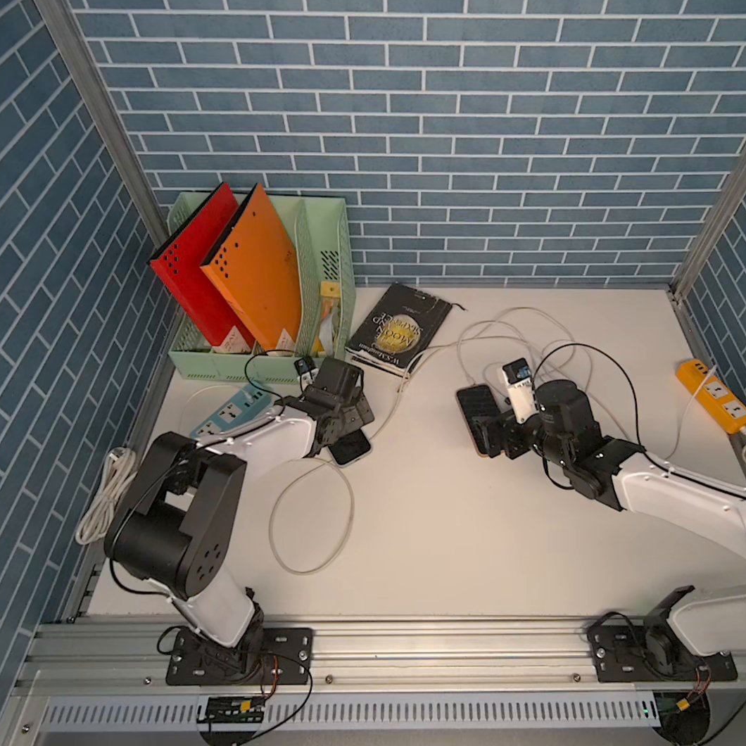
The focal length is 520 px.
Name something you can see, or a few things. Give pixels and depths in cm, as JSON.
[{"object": "red folder", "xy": [176, 264], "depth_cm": 87.6}, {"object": "orange folder", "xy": [245, 267], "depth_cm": 86.6}]
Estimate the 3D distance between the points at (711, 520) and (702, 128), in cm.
76.9
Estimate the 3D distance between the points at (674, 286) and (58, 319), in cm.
128.6
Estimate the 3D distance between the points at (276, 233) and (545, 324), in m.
0.613
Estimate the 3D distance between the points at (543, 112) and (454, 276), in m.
0.431
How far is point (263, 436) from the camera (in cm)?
57.4
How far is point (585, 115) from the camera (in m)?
0.940
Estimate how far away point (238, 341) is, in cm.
103.9
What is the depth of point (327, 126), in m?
0.959
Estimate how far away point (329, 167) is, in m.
1.021
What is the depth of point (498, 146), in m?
0.991
